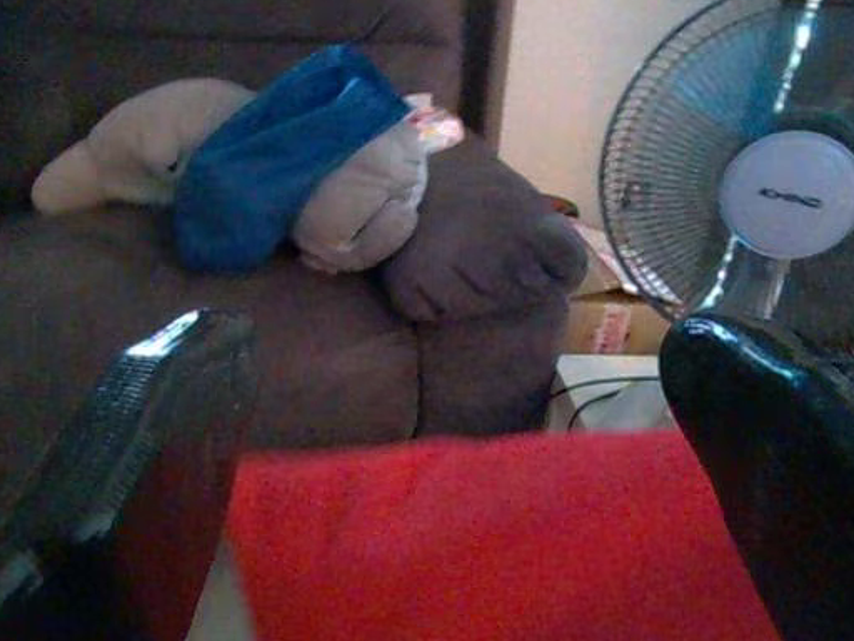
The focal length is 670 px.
Of the fan located at (774, 177) and the sofa armrest located at (489, 251), the one sitting further away is the sofa armrest.
The photo places the cloth located at (247, 181) at a depth of 88 cm.
Measured along its longest side, the cloth located at (247, 181) is about 38 cm.
The straight-line distance between the fan located at (774, 177) and the cloth located at (247, 181) is 63 cm.
